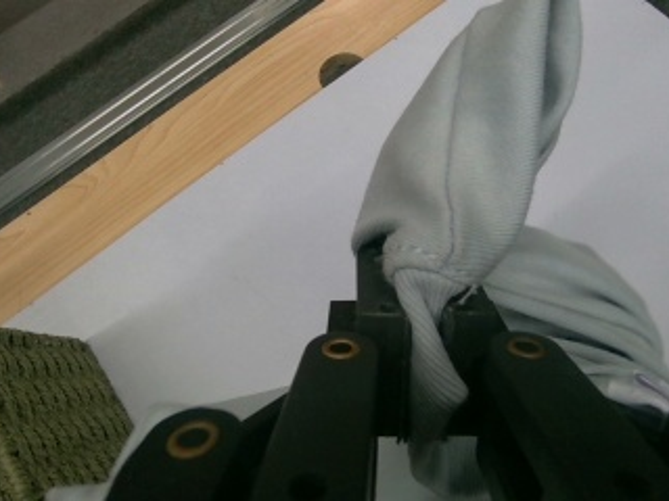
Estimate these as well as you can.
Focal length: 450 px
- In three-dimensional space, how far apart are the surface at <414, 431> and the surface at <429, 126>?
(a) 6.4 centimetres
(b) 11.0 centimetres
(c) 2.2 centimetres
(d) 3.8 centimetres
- a
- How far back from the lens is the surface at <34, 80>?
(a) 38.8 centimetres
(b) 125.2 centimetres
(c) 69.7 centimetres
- b
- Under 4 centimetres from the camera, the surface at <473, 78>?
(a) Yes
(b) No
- b
